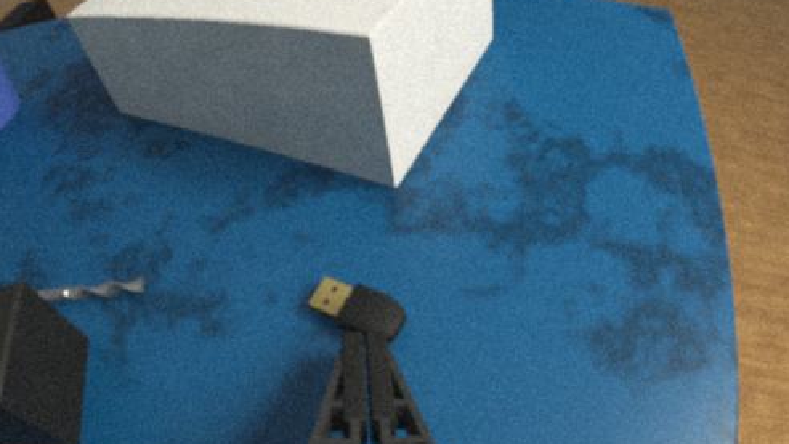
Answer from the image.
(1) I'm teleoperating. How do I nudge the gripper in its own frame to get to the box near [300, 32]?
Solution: 2.0 cm left, 8.6 cm up, 5.1 cm forward
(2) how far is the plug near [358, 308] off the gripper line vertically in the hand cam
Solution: 0.4 cm up
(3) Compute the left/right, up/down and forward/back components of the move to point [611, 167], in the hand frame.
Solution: 10.2 cm right, 4.0 cm up, 6.0 cm forward
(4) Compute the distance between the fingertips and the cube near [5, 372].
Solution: 11.1 cm
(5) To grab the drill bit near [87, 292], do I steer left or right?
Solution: left
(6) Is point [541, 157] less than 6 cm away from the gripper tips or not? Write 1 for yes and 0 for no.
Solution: 0
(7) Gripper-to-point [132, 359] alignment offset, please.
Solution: 8.4 cm left, 2.3 cm down
